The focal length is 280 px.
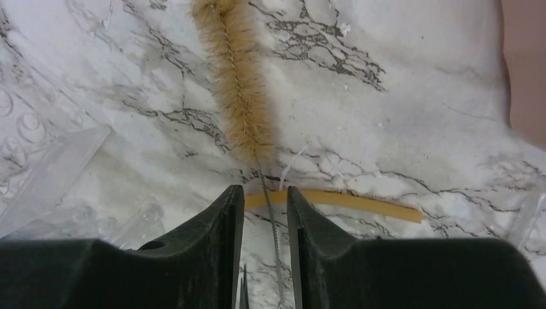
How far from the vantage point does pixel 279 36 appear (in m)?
0.14

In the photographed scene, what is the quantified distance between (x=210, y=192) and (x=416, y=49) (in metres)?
0.14

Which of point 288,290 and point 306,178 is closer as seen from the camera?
point 306,178

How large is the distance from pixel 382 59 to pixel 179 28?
0.353 feet

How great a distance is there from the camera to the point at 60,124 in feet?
0.54

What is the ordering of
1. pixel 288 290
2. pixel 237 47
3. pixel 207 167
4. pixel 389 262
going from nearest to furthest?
pixel 389 262, pixel 237 47, pixel 207 167, pixel 288 290

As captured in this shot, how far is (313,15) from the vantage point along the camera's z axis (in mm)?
141

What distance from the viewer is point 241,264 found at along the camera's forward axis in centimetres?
18.3

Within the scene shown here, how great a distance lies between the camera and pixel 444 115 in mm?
150

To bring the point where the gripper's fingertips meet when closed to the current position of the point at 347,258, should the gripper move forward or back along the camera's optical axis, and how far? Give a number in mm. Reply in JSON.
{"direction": "back", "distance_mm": 113}

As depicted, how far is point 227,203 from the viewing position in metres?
0.11

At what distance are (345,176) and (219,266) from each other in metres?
0.10

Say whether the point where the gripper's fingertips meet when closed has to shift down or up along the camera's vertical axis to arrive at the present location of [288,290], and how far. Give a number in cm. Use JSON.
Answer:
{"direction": "down", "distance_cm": 7.1}

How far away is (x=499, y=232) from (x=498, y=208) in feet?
0.05

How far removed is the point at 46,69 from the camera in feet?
0.51

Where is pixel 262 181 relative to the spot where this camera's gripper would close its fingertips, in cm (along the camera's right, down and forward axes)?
(-0.2, -0.4, 1.7)

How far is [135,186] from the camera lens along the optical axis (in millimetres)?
173

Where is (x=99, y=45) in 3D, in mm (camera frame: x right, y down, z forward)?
(-96, -61, 151)

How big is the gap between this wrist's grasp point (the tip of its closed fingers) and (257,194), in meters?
0.02

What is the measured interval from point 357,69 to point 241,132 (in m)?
0.07

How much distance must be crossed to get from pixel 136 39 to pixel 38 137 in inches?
3.47

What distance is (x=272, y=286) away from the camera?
187 millimetres

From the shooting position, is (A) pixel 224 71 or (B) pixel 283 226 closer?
(A) pixel 224 71

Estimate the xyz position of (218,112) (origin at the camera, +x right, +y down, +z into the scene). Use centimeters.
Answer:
(-3.2, -2.5, 15.7)

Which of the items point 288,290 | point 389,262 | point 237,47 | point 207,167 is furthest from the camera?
point 288,290

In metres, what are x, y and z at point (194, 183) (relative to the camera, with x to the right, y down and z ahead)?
(-0.049, 0.017, 0.170)

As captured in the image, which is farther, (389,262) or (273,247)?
(273,247)
